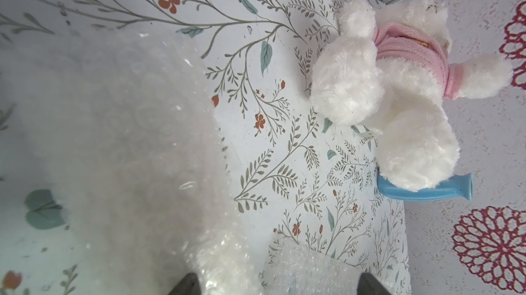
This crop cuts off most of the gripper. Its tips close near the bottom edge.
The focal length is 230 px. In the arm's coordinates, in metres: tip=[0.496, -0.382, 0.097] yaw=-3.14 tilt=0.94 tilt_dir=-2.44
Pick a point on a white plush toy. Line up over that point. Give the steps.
White plush toy: at (403, 46)
Where the gripper would land: (188, 242)
Error right in the image ≈ 0.250 m
Error up in the image ≈ 0.199 m
Image right, in the arm's axes = (cos(yaw), sin(yaw)) = (cos(-3.14), sin(-3.14)) = (-1.000, -0.002)
Image up, in the arm's axes = (-sin(yaw), cos(yaw)) = (0.002, -1.000)
Move = error right × image right + error up × image up = 0.250 × (-1.000, -0.002) + 0.199 × (0.002, -1.000) = (-0.250, -0.200) m
New position = tip + move = (0.496, -0.382) + (-0.250, -0.200) = (0.246, -0.582) m
Length of the move = √((-0.250)² + (-0.200)²) = 0.320 m
Lined up already (within 0.02 m)? 0.320 ≥ 0.02, so no
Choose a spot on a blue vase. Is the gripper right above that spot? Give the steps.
Blue vase: at (458, 186)
Where the gripper would land: (188, 242)
Error right in the image ≈ 0.362 m
Error up in the image ≈ 0.023 m
Image right, in the arm's axes = (cos(yaw), sin(yaw)) = (cos(-3.14), sin(-3.14)) = (-1.000, -0.002)
Image up, in the arm's axes = (-sin(yaw), cos(yaw)) = (0.002, -1.000)
Move = error right × image right + error up × image up = 0.362 × (-1.000, -0.002) + 0.023 × (0.002, -1.000) = (-0.362, -0.024) m
New position = tip + move = (0.496, -0.382) + (-0.362, -0.024) = (0.134, -0.406) m
Length of the move = √((-0.362)² + (-0.024)²) = 0.363 m
Lined up (within 0.02 m)? 0.363 ≥ 0.02, so no
